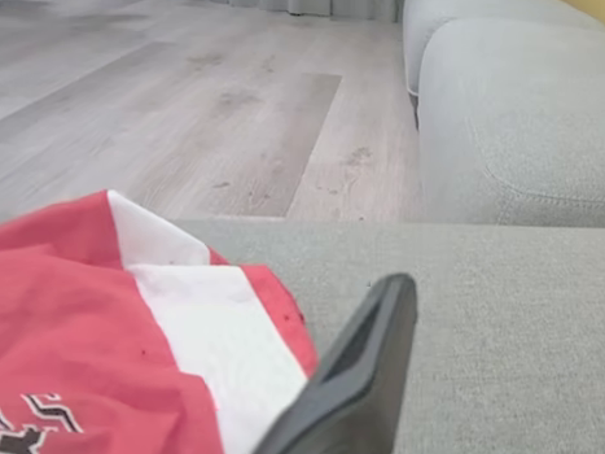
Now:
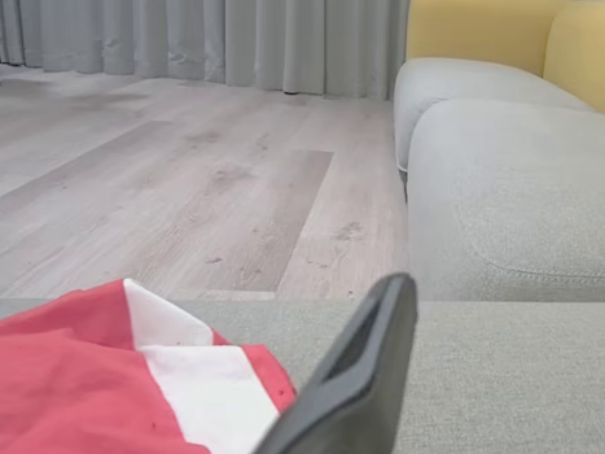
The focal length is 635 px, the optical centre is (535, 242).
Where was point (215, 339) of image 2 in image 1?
[213, 258]
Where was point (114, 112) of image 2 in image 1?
[115, 33]
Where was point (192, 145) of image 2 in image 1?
[196, 68]
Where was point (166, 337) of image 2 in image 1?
[158, 256]
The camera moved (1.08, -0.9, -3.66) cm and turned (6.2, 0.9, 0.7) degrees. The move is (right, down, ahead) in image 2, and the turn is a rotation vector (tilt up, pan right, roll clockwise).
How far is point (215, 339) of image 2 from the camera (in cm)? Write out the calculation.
Same point in image 1: (213, 258)
Lens distortion: small
Without the rotation = (213, 258) rotated by (-6.2, -0.9, -0.7) degrees = (198, 332)
Disparity in x = 198 - 215 = -17 px
Pixels from centre = 198 - 535 = -337 px
Depth = (focal length * move right - pixels from centre * move ahead) / disparity = (635 * 1.08 - (-337) * (-3.66)) / (-17) = (685.8 - 1233.42) / (-17) = -547.62 / (-17) = 32.2 cm
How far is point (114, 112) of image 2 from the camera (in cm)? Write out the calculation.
Same point in image 1: (115, 33)
Lens distortion: too large to triangulate
Depth ~ 249.5 cm
